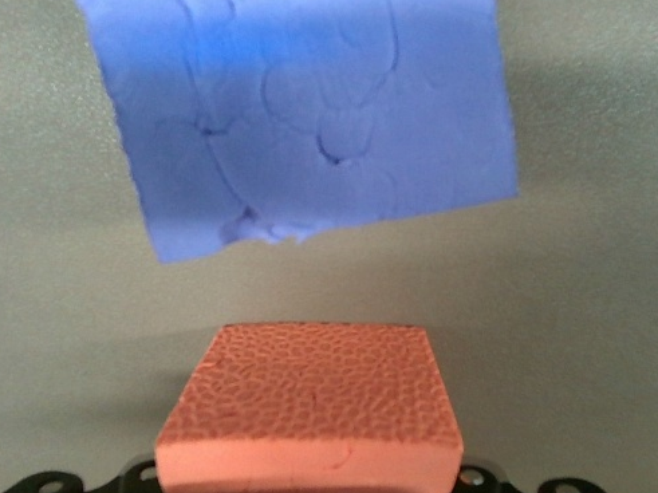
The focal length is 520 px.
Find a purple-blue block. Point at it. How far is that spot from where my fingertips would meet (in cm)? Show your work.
Where the fingertips would meet: pixel (321, 447), depth ≈ 16.4 cm
Purple-blue block: pixel (304, 85), depth ≈ 7.9 cm
Ahead = object depth − fingertip depth = 7.9 − 16.4 = -8.5 cm
Right of the fingertips ≈ 0.3 cm
Down from the fingertips ≈ -8.8 cm
Total distance = √(ahead² + right² + down²) = √((-8.5)² + 0.3² + (-8.8)²) = 12.2 cm
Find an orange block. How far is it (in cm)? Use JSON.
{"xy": [310, 406], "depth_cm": 10.7}
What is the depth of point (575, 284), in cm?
15.2
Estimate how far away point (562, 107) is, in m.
0.14
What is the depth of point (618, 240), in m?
0.15
